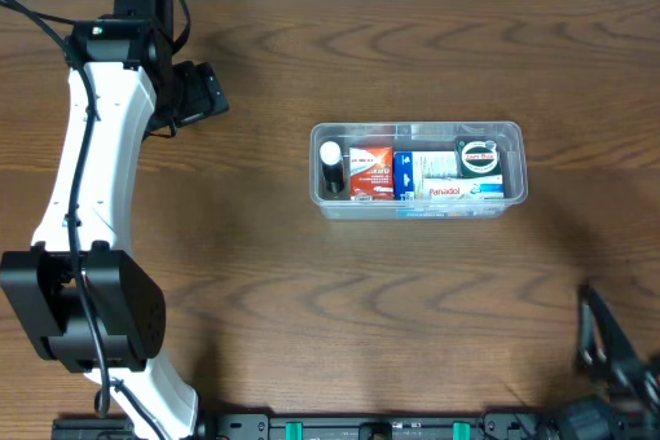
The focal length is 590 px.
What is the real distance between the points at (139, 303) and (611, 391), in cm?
39.3
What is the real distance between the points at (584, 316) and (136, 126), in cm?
42.1
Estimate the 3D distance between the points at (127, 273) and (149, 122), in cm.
31.1
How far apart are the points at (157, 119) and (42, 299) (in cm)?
31.3
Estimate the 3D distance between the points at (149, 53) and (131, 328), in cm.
25.1
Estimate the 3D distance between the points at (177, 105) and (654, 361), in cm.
54.5
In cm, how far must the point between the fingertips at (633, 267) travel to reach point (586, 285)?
5.2
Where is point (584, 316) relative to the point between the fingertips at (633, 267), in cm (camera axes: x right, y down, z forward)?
-4.7, 4.0, -1.2
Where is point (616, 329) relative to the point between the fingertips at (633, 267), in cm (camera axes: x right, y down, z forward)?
-3.6, 4.3, -4.7
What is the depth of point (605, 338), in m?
0.46
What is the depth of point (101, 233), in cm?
45.1
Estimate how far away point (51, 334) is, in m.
0.47
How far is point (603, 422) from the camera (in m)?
0.69
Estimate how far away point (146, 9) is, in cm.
60.0
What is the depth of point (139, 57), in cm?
52.4
